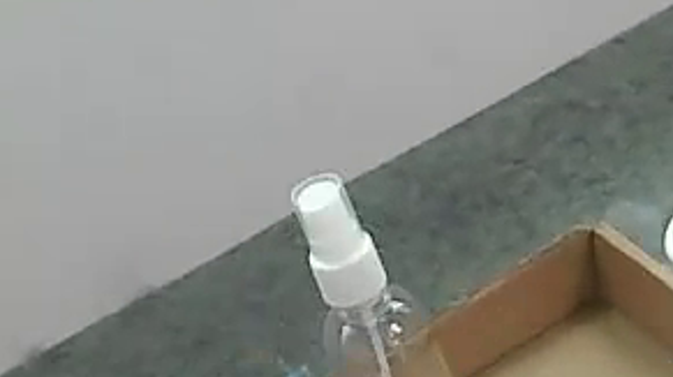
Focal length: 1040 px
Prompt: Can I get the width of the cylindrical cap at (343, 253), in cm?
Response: 1.9 cm.

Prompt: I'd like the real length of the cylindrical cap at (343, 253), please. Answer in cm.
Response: 4.5 cm.

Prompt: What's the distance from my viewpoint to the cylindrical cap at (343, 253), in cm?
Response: 33.8 cm.

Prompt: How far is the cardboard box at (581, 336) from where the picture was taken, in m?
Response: 0.450 m.

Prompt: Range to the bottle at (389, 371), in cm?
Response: 37.4 cm.

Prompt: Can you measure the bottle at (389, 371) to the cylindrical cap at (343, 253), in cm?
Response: 5.7 cm.

